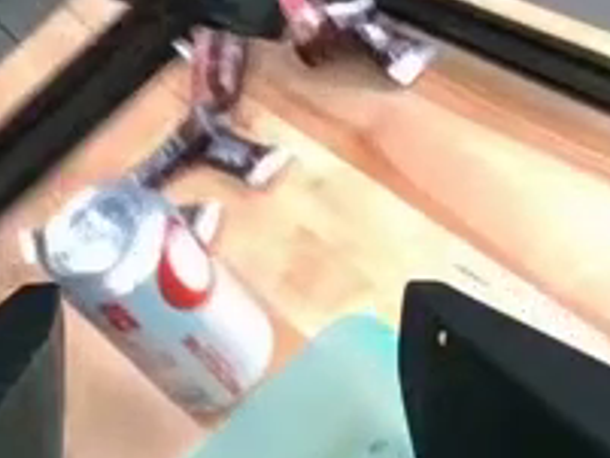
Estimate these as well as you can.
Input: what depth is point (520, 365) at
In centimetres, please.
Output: It's 8.7 centimetres away.
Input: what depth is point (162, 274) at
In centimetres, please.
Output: It's 43.3 centimetres away.
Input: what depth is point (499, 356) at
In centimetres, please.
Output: It's 8.8 centimetres away.
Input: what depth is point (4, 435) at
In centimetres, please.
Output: It's 7.4 centimetres away.
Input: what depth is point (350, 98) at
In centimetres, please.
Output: It's 60.6 centimetres away.
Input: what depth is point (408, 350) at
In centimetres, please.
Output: It's 10.5 centimetres away.
